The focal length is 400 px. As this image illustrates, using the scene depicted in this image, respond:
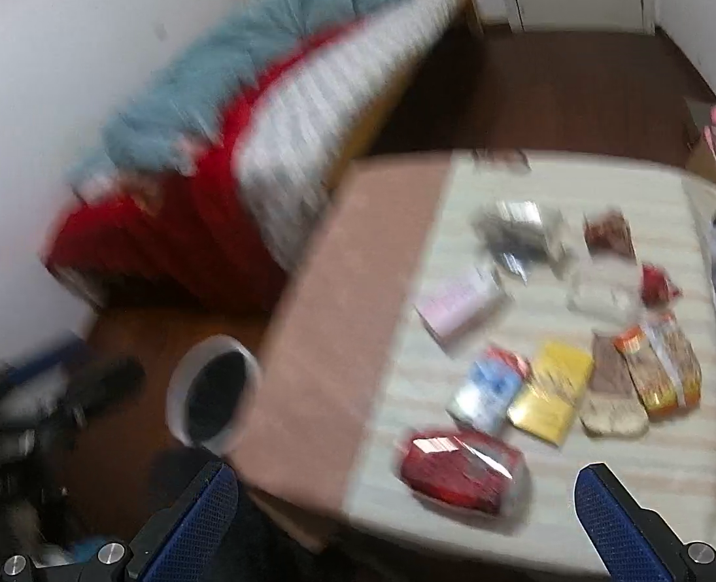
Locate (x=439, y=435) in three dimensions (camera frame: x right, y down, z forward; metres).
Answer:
(0.074, 0.133, 0.349)

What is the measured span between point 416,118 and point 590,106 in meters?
0.765

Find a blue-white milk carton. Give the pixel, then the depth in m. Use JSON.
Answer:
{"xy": [488, 390], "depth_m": 0.378}

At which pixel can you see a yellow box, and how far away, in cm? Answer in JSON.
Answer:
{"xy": [550, 393], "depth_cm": 36.6}

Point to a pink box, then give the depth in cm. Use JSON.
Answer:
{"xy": [458, 305], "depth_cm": 45.0}

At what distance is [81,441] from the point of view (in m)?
1.375

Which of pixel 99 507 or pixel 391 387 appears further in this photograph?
pixel 99 507

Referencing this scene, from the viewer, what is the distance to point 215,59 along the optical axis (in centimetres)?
124.8

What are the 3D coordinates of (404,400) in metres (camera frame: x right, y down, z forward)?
(0.052, 0.124, 0.444)

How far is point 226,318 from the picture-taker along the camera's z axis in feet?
4.497

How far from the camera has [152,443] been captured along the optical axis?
119.0cm

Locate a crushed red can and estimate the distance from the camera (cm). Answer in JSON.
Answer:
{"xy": [462, 471], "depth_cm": 32.0}

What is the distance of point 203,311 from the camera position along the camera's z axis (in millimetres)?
1458

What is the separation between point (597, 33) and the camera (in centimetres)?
182.2

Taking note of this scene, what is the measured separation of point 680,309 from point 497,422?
26.8cm

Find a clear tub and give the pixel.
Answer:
(602,294)

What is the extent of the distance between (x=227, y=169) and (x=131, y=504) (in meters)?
1.103

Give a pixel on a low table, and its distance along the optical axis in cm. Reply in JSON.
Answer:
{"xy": [338, 324], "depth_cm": 55.1}

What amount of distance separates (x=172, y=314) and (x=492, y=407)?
1.479 m

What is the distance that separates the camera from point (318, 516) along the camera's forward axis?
420 millimetres

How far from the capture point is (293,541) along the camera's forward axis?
1.611 ft

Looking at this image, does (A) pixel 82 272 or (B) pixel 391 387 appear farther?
(A) pixel 82 272

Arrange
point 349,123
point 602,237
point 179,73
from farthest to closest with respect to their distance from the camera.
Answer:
1. point 179,73
2. point 349,123
3. point 602,237
